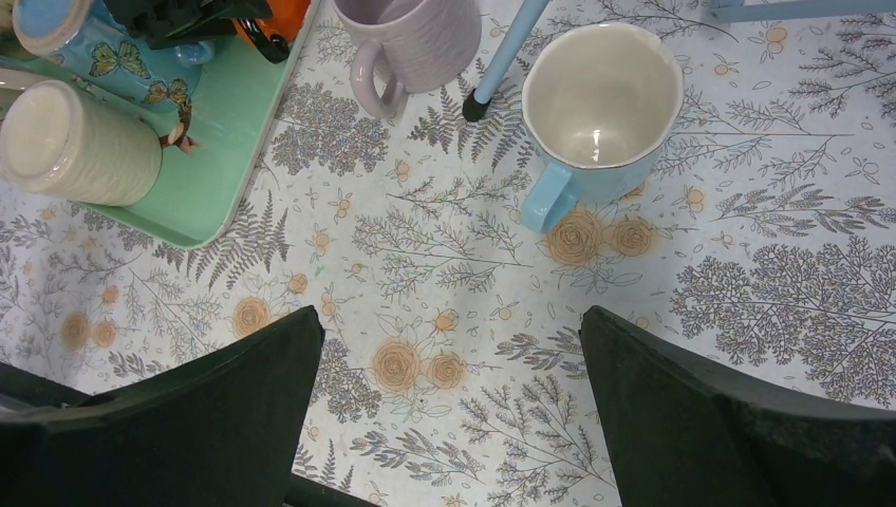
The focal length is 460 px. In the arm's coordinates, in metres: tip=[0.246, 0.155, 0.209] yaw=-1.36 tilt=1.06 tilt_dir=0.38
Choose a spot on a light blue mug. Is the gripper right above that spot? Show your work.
Light blue mug: at (604, 81)
Spot straight below the gripper: (530, 325)
Gap right in the image: about 0.059 m
Gap up in the image: about 0.144 m
Image right, in the arm's axes = (cos(yaw), sin(yaw)) = (cos(-1.36), sin(-1.36)) = (0.209, -0.978)
Image up, in the arm's axes = (-sin(yaw), cos(yaw)) = (0.978, 0.209)
Move = gap right * image right + gap up * image up = 0.059 * (0.209, -0.978) + 0.144 * (0.978, 0.209) = (0.153, -0.028) m
Goal = tip + move = (0.246, 0.155) + (0.153, -0.028) = (0.399, 0.127) m
Length of the move = sqrt(0.153^2 + (-0.028)^2) = 0.156 m
Lined up (within 0.02 m)? 0.156 >= 0.02, so no
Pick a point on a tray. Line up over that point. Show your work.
Tray: at (185, 211)
Spot straight below the gripper: (530, 325)
Gap right in the image: about -0.331 m
Gap up in the image: about 0.113 m
Image right, in the arm's axes = (cos(yaw), sin(yaw)) = (cos(-1.36), sin(-1.36)) = (0.209, -0.978)
Image up, in the arm's axes = (-sin(yaw), cos(yaw)) = (0.978, 0.209)
Move = gap right * image right + gap up * image up = -0.331 * (0.209, -0.978) + 0.113 * (0.978, 0.209) = (0.041, 0.347) m
Goal = tip + move = (0.246, 0.155) + (0.041, 0.347) = (0.287, 0.502) m
Length of the move = sqrt(0.041^2 + 0.347^2) = 0.349 m
Lined up already (within 0.02 m)? 0.349 >= 0.02, so no
